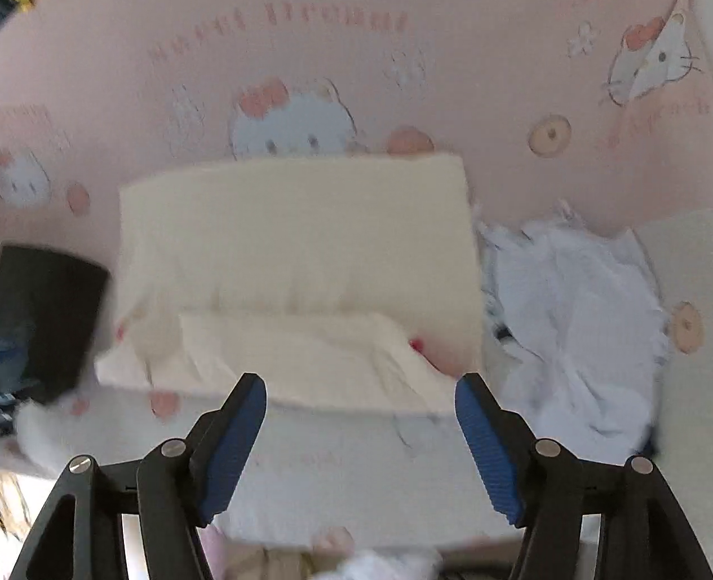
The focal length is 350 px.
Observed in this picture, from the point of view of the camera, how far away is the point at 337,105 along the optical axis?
42.2 centimetres

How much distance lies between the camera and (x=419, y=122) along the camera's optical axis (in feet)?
1.414

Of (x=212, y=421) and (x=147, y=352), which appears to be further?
(x=147, y=352)

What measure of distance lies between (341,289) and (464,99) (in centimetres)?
30.1

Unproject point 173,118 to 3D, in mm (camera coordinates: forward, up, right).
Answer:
(398, 239, -260)

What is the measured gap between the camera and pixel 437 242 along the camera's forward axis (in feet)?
1.408

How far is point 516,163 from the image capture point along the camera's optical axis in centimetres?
42.5

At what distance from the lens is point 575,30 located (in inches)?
10.65

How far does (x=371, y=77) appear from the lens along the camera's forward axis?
0.393 m

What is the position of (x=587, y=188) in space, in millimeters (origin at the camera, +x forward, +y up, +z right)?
(415, 147, 340)

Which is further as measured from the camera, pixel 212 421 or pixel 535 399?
pixel 535 399

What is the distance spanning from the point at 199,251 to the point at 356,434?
31.6cm

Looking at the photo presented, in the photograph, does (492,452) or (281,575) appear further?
(281,575)

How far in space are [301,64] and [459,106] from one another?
0.215 meters

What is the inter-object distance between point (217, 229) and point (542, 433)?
1.675 ft

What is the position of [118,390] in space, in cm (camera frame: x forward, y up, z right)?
(41.6, -15.2, -35.5)

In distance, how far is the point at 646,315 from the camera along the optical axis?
327 mm

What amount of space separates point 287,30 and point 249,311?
36.1cm

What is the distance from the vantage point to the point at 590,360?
353 millimetres

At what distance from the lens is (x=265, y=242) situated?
446mm

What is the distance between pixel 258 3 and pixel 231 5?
0.033 m
